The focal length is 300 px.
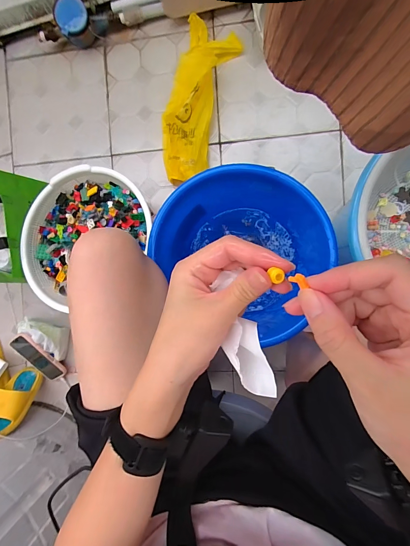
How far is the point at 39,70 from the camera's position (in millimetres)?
856

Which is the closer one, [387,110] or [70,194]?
[387,110]

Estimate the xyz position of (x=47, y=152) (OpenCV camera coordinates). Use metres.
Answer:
(-0.462, -0.352, 0.864)

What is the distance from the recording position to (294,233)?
2.100 feet

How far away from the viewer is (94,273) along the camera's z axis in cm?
36.0

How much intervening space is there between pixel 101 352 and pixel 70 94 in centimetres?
81.3

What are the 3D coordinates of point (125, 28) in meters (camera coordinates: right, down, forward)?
(-0.219, -0.673, 0.814)

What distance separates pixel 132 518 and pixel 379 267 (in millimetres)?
271

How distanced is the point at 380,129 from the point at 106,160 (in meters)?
0.736

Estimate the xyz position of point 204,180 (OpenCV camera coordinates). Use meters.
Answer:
(-0.001, -0.158, 0.502)

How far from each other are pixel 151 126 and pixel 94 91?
0.190 metres

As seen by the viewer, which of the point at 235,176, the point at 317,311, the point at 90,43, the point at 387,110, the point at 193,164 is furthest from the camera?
the point at 90,43

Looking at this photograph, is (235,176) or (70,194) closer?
(235,176)

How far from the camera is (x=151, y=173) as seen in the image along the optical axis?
0.809m

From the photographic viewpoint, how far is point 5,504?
558 mm

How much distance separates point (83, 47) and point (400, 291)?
40.06 inches

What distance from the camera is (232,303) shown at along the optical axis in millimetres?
203

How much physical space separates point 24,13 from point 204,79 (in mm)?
531

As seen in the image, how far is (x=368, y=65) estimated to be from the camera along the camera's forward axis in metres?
0.269

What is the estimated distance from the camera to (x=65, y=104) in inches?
33.38

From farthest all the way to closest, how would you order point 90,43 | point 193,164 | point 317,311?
point 90,43, point 193,164, point 317,311

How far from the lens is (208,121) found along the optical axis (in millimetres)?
752

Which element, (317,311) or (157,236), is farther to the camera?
(157,236)
